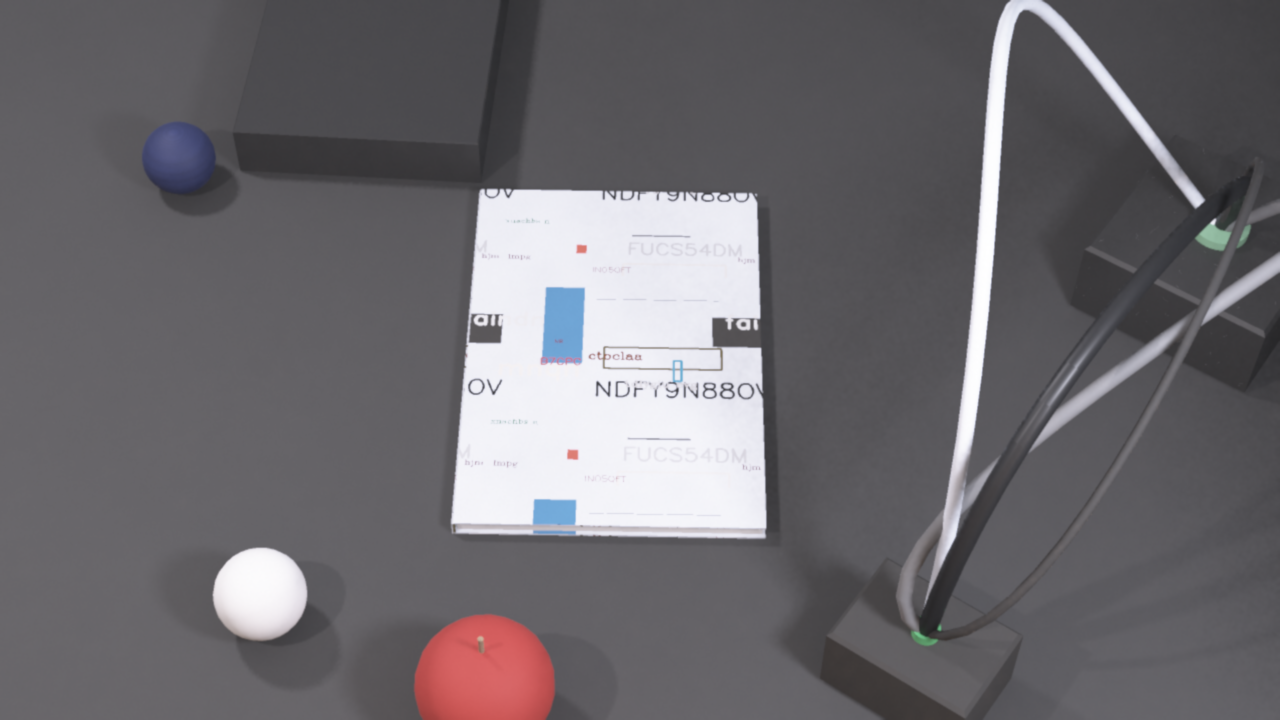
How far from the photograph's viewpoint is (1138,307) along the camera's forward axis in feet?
3.542

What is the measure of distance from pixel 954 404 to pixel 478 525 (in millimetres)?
253

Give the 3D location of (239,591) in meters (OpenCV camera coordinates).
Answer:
(-0.182, 0.105, 0.948)

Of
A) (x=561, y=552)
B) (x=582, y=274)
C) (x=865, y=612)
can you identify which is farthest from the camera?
(x=582, y=274)

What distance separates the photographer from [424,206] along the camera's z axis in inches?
45.41

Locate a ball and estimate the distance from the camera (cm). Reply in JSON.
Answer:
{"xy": [178, 157], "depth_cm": 112.8}

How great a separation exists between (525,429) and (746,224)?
0.182m

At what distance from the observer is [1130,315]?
3.567 feet

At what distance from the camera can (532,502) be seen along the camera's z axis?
3.338ft

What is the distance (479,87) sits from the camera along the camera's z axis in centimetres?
116.8

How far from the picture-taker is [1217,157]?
1.115 meters

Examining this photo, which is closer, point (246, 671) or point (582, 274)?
point (246, 671)

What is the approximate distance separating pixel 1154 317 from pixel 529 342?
0.323 meters

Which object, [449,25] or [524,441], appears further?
[449,25]

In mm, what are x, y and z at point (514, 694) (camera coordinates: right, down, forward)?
(-54, 145, 904)

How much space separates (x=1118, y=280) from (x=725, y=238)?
0.209 m

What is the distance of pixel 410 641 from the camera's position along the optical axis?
978 mm

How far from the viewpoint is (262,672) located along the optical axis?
966 millimetres
